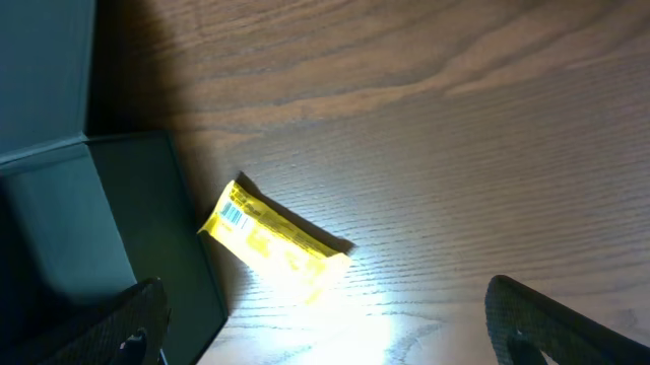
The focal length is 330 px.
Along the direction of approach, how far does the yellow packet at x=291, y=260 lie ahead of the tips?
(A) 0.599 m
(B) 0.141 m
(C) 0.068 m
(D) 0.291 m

B

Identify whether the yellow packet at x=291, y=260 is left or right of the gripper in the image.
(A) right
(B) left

B

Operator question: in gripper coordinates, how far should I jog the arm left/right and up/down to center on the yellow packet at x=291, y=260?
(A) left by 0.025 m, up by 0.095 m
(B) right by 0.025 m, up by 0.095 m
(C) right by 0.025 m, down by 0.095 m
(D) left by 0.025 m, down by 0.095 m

D

